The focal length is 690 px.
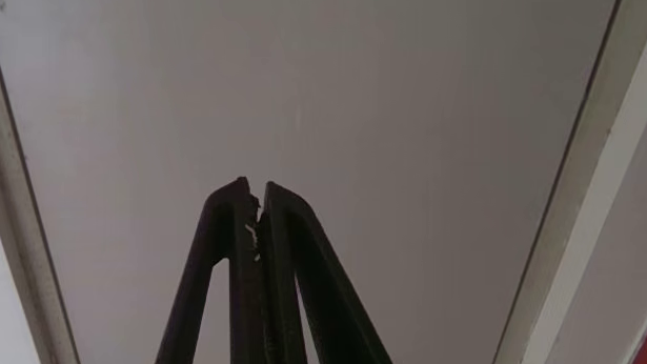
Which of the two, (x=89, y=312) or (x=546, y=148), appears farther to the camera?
(x=89, y=312)

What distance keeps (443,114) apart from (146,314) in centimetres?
38.3

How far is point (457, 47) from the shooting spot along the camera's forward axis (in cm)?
58.9

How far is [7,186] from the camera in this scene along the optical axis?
0.621 meters

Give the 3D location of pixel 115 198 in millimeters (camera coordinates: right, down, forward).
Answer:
(-203, 14, 643)

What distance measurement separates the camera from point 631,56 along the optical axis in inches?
23.88

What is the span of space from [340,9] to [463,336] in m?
0.424

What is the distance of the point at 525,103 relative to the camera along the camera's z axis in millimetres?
628

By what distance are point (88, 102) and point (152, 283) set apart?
227 millimetres

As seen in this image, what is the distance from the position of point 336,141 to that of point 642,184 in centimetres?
26.4

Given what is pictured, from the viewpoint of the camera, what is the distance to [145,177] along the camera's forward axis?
2.071ft

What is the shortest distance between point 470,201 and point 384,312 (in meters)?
0.167

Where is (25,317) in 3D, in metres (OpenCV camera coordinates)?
(-0.321, 0.145, 0.688)

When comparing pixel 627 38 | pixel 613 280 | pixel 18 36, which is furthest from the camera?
pixel 613 280

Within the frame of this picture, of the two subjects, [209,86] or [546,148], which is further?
[546,148]

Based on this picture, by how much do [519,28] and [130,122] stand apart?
329mm

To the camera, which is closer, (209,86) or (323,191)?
(209,86)

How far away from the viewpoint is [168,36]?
0.551 meters

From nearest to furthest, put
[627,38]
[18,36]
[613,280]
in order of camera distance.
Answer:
[18,36], [627,38], [613,280]

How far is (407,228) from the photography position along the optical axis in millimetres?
702

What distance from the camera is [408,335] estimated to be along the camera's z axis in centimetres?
80.0

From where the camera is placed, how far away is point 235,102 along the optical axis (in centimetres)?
59.5

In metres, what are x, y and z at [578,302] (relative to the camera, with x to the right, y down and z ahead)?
(0.250, 0.122, 0.734)
